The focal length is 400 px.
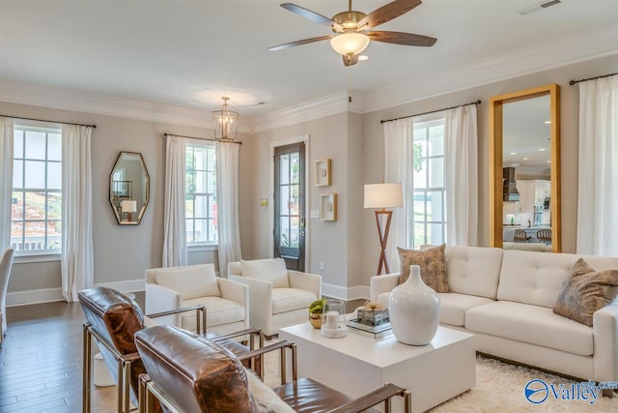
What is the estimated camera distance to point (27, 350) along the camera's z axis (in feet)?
12.1

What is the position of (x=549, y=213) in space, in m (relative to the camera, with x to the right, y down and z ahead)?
(2.54, 0.07, 4.23)

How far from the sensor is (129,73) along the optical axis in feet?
16.7

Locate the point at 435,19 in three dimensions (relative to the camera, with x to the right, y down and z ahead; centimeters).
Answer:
(115, -169, 363)

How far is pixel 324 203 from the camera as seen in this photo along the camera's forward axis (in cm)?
625

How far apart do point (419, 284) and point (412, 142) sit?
3.16m

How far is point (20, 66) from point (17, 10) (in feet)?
5.41

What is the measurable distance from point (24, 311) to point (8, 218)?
1273 millimetres

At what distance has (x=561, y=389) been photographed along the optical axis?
9.37 feet

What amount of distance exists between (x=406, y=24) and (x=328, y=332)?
9.32 ft

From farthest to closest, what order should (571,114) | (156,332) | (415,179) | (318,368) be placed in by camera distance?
(415,179) > (571,114) > (318,368) > (156,332)

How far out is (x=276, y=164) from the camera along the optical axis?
7.18 metres

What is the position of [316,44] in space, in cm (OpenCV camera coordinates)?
(8, -168, 416)

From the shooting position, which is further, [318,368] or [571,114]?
[571,114]

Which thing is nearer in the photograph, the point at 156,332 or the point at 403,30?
the point at 156,332

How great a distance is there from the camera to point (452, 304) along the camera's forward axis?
3650mm

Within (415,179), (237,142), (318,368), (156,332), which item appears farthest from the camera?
(237,142)

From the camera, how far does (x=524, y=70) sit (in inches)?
172

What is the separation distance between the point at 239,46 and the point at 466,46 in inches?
94.7

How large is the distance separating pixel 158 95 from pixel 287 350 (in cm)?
458

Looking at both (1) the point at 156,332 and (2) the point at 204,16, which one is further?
(2) the point at 204,16

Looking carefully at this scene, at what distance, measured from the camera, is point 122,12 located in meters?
3.48

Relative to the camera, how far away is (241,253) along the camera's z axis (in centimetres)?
766
